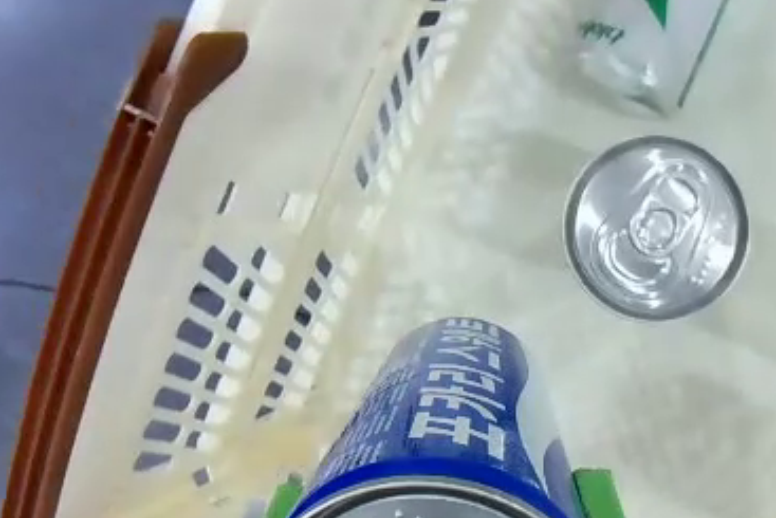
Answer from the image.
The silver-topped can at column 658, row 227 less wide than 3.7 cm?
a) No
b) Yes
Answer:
a
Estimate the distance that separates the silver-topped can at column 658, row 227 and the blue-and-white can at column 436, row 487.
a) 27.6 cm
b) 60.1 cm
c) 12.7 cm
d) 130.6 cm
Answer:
c
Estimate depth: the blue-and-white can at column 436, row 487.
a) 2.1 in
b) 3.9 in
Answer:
b
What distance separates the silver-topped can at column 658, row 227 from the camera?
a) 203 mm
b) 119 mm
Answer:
a
